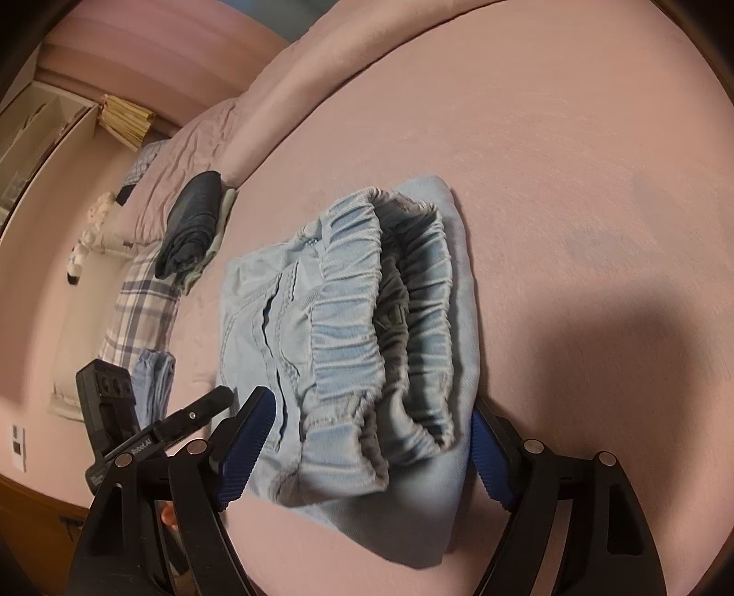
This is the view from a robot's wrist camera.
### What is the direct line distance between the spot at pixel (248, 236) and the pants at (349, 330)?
13.3 inches.

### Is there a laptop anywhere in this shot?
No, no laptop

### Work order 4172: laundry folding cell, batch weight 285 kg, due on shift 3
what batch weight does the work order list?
285 kg

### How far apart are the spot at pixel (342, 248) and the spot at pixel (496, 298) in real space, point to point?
2.5 inches.

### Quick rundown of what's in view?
A gripper, folded denim, other folded clothes, a plaid pillow or cloth, a pink bed and a shelf by the wall.

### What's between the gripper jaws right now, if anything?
Folded light blue denim

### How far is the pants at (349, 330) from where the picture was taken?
3.8 inches.

